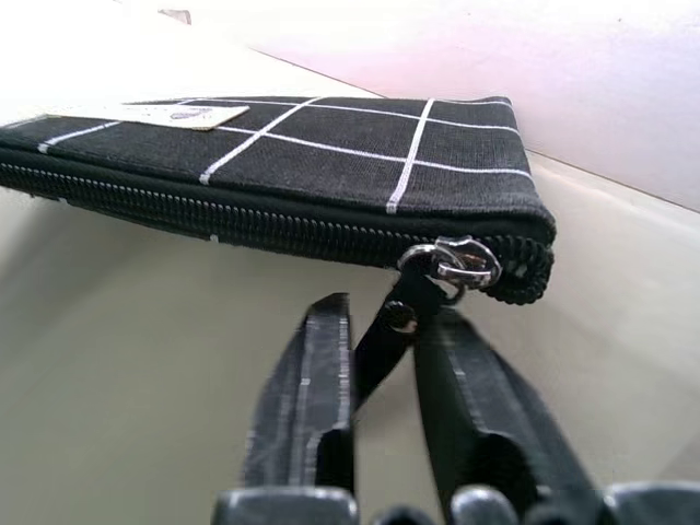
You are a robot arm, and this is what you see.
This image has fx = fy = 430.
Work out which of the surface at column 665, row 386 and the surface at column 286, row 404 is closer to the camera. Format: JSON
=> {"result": "surface at column 286, row 404"}
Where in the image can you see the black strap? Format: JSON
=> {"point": [385, 329]}
